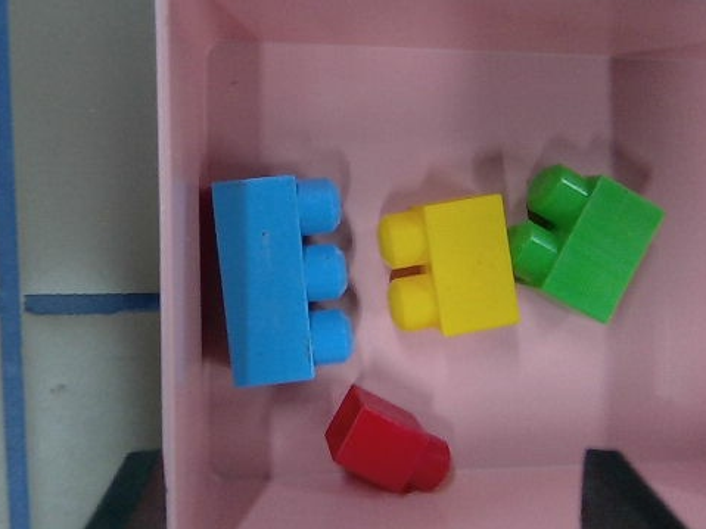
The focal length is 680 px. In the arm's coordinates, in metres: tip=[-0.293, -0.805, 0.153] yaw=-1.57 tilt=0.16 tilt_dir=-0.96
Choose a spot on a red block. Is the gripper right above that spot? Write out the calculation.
Red block: pixel (378, 441)
Going straight down, the gripper lands at: (310, 335)
Offset right in the image: about 0.031 m
Offset up in the image: about -0.052 m
Image right, in the arm's axes = (cos(yaw), sin(yaw)) = (cos(-1.57), sin(-1.57)) = (0.001, -1.000)
Image up, in the arm's axes = (-sin(yaw), cos(yaw)) = (1.000, 0.001)
Move = offset right * image right + offset up * image up = 0.031 * (0.001, -1.000) + (-0.052) * (1.000, 0.001) = (-0.052, -0.031) m
Goal = tip + move = (-0.293, -0.805) + (-0.052, -0.031) = (-0.345, -0.836) m
Length of the move = sqrt((-0.052)^2 + (-0.031)^2) = 0.061 m
Lined up (within 0.02 m)? 0.061 >= 0.02, so no
